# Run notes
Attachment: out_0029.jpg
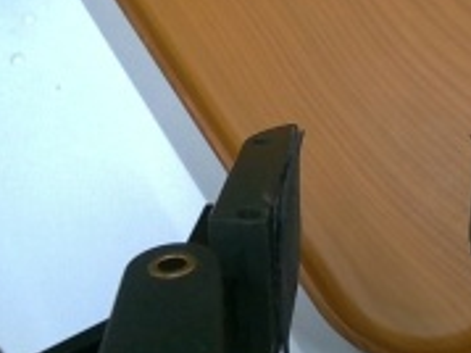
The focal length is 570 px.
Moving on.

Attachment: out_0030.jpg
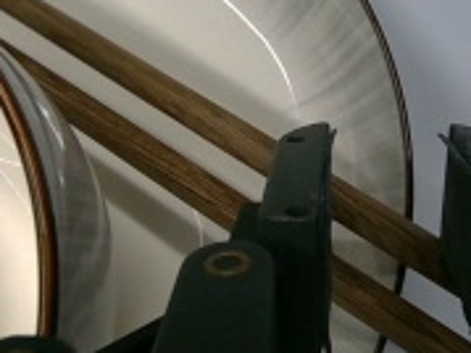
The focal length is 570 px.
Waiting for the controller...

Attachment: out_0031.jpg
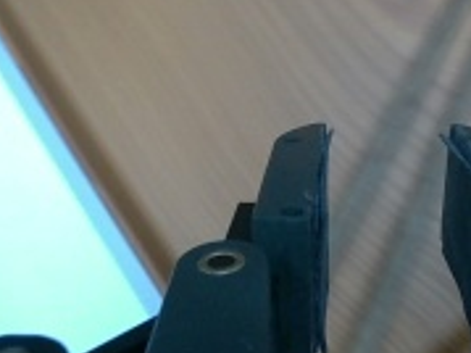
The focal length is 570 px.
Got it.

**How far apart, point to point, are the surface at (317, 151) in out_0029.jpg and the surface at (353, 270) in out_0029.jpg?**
Roughly 3.5 cm in a straight line.

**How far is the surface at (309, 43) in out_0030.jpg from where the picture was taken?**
That's 13.2 cm.

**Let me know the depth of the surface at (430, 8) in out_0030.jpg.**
Somewhere near 14.9 cm.

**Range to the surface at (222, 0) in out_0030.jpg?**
About 14.4 cm from the camera.

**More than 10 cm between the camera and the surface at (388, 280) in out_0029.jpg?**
yes

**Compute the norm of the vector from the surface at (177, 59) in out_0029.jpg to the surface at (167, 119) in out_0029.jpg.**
Just about 2.0 cm.

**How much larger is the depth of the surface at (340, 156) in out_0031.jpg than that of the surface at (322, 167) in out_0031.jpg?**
8.6 cm farther.

